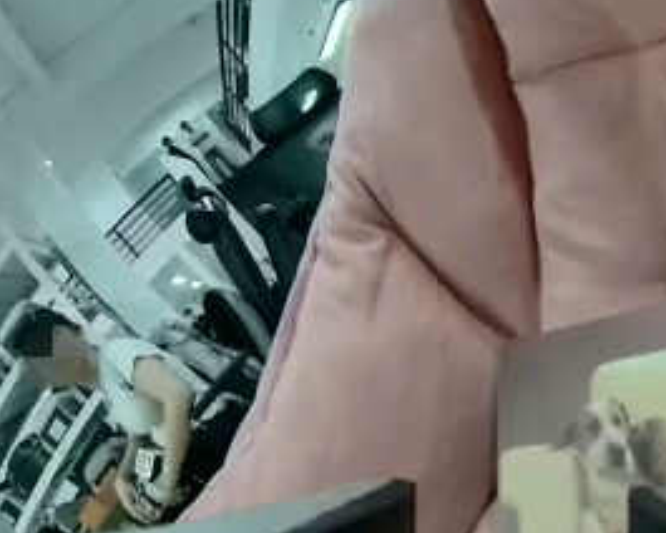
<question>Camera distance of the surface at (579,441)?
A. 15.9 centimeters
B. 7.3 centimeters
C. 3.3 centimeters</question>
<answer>A</answer>
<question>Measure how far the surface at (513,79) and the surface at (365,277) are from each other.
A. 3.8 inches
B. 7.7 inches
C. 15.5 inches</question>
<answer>B</answer>
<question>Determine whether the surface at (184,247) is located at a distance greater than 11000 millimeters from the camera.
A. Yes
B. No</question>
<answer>B</answer>
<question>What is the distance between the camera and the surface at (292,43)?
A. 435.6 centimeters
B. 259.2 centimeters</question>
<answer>A</answer>
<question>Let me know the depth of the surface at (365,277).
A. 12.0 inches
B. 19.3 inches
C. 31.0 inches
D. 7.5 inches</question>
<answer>A</answer>
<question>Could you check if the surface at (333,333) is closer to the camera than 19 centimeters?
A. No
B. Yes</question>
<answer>A</answer>
